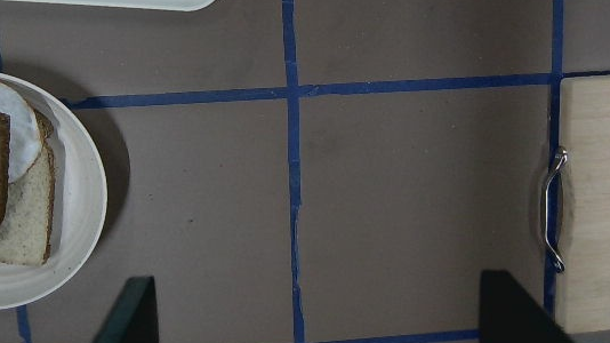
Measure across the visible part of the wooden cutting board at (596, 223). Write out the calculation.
Actual size: about 23.5 cm
Edges: (596, 77), (596, 329)
Size in pixels = 329 - 77 = 252 px
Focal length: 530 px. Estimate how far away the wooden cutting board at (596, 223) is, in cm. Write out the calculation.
Distance = focal length * actual size / size in pixels = 530 * 23.5 / 252 = 49.4 cm
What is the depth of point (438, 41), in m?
0.456
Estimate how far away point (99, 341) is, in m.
0.113
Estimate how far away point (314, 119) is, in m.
0.458
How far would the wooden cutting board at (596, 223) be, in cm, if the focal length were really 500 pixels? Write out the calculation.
Distance = focal length * actual size / size in pixels = 500 * 23.5 / 252 = 46.6 cm
